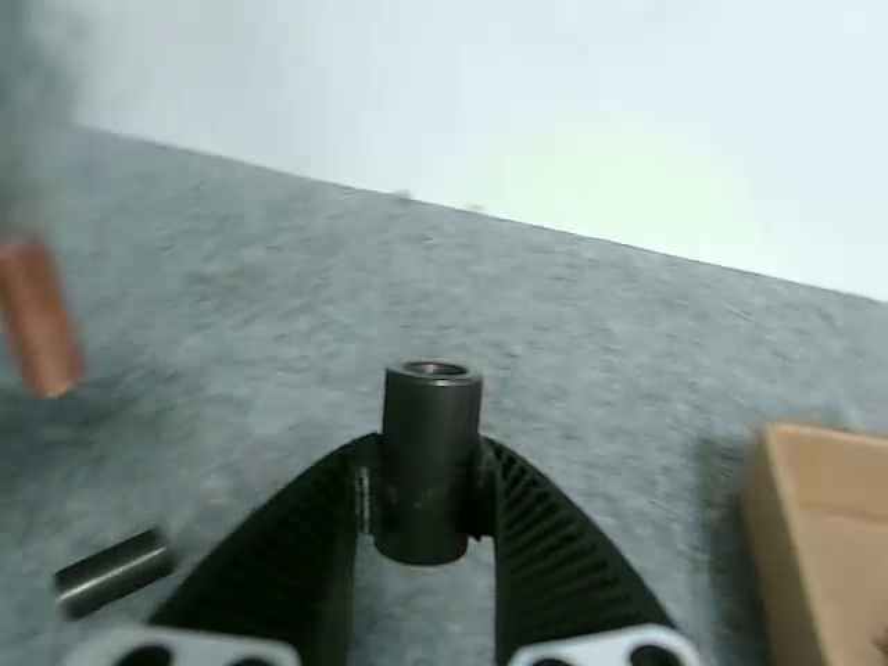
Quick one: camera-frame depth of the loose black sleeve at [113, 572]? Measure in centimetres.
The loose black sleeve at [113, 572] has a depth from the camera of 21.1 centimeters.
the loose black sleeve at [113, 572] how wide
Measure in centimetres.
The width across the loose black sleeve at [113, 572] works out to 1.7 centimeters.
